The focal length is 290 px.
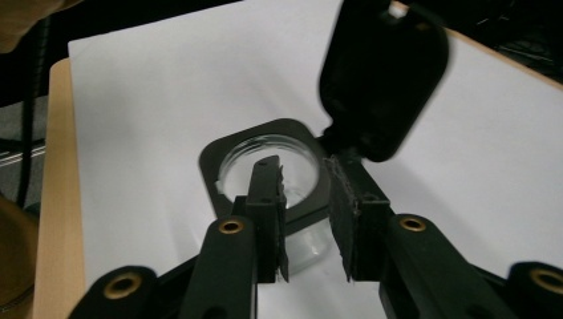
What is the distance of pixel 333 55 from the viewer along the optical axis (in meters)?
0.16

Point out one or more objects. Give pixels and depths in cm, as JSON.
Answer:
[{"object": "lid", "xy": [381, 80], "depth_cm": 13.9}]

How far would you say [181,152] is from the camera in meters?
0.29

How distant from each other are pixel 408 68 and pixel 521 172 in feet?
0.70

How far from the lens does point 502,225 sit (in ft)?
0.74

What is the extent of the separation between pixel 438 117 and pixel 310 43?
204mm

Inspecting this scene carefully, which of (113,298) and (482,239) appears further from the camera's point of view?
(482,239)

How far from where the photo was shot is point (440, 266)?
0.05m

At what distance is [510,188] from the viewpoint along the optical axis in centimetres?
24.7

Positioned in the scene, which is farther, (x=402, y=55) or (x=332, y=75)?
(x=332, y=75)

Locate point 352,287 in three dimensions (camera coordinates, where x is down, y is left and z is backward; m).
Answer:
(0.090, -0.050, -0.201)

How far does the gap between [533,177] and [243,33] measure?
0.39 meters

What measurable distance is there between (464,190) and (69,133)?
401mm

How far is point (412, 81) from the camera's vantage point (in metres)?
0.13

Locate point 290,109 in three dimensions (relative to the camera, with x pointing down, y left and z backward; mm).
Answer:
(-55, -10, -322)

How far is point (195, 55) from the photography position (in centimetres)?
40.0

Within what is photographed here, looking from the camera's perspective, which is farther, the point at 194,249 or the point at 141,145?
the point at 141,145

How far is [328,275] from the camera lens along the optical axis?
207mm
